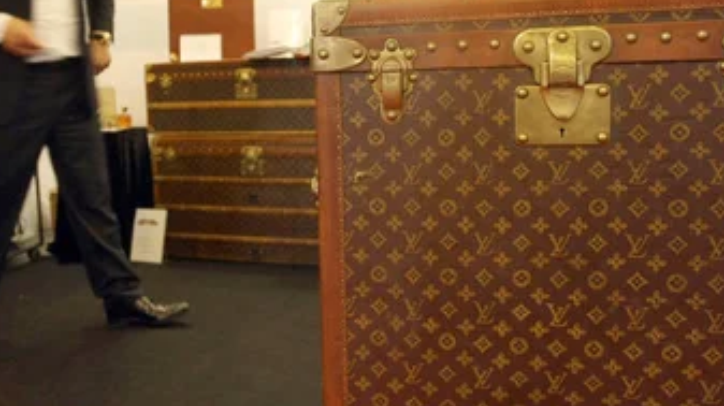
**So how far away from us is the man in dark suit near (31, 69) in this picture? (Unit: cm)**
260.8 cm.

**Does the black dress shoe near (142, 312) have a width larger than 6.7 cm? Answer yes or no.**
Yes.

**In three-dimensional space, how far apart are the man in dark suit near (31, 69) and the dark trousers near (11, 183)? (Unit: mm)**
331 mm.

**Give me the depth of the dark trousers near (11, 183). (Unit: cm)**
260.8 cm.

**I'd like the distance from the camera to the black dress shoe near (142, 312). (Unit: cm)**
288.6 cm.

